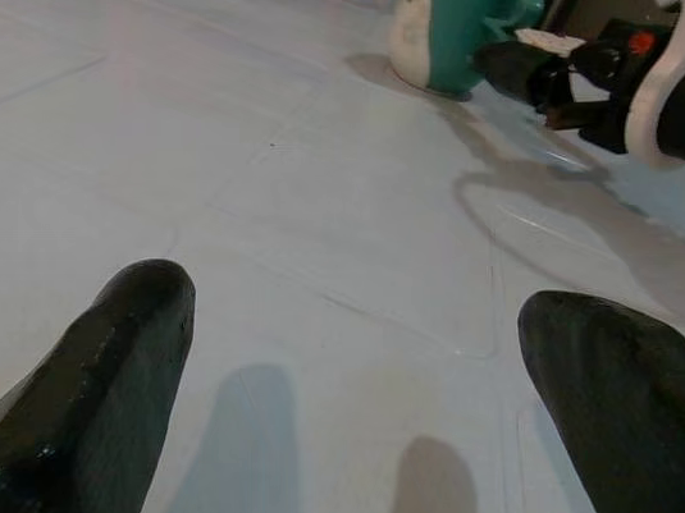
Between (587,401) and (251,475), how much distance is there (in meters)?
0.07

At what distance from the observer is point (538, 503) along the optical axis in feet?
0.42

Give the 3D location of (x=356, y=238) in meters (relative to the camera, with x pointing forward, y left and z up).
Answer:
(0.203, -0.005, 0.007)

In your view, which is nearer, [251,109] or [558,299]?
[558,299]

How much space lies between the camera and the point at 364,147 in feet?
0.90

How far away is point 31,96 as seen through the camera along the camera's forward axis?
9.06 inches

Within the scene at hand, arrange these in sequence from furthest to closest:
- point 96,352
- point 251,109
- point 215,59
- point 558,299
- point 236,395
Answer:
1. point 215,59
2. point 251,109
3. point 236,395
4. point 558,299
5. point 96,352

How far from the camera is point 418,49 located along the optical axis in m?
0.36

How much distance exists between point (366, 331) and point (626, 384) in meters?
0.10

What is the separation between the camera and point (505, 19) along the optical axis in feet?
1.04

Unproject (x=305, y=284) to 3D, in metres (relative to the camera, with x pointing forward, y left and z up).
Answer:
(0.173, 0.012, -0.010)

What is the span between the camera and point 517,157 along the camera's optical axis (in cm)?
31.7

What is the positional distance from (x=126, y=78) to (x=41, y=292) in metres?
0.17

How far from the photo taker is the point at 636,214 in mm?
293

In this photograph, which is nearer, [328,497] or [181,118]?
[328,497]

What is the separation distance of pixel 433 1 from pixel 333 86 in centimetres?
8.3

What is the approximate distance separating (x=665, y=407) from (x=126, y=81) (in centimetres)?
27.5

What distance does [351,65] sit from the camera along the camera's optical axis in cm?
38.5

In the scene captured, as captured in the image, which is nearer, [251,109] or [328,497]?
[328,497]

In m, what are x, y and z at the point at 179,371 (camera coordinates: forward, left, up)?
(0.098, 0.031, -0.022)

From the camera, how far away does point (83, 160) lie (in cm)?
19.9

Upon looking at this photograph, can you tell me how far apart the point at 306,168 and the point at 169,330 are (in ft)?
0.53

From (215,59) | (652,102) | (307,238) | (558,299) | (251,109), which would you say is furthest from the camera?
(215,59)
